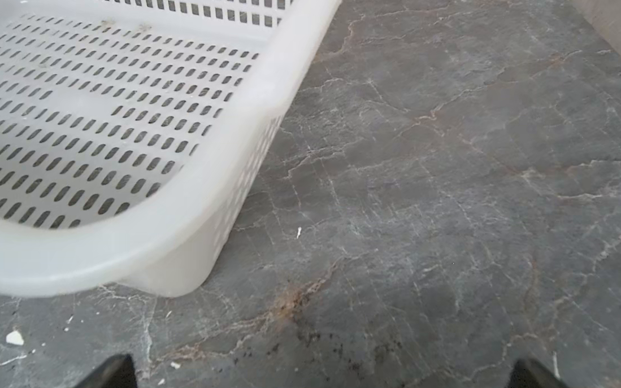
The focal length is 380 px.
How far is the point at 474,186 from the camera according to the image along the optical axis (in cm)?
21.5

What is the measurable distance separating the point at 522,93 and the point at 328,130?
0.144 m

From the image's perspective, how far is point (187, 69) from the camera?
0.277 m

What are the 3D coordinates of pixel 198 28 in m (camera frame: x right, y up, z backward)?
(-0.091, 0.126, -0.302)

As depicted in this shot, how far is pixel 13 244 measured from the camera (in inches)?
3.96

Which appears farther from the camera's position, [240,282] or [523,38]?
[523,38]

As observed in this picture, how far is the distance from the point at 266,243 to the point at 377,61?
0.538ft

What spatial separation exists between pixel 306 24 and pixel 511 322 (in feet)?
0.496

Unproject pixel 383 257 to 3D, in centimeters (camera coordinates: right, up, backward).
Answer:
(3.7, -2.9, -19.2)

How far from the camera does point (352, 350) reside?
169 millimetres

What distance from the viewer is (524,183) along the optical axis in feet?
0.704

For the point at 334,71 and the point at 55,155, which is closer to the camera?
the point at 55,155

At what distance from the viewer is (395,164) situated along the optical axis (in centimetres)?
22.6

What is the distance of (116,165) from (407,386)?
190mm

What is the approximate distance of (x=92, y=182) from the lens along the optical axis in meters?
0.222

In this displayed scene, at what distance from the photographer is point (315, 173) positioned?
0.221m

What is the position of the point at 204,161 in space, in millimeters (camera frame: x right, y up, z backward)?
(-31, 9, -111)

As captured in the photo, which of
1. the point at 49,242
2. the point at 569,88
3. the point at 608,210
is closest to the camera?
the point at 49,242

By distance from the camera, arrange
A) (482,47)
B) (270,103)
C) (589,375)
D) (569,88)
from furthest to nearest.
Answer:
(482,47), (569,88), (589,375), (270,103)

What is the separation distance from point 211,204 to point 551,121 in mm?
237

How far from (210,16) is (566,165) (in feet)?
0.908

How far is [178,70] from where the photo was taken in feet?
0.916

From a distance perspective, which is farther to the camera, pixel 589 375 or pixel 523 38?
pixel 523 38
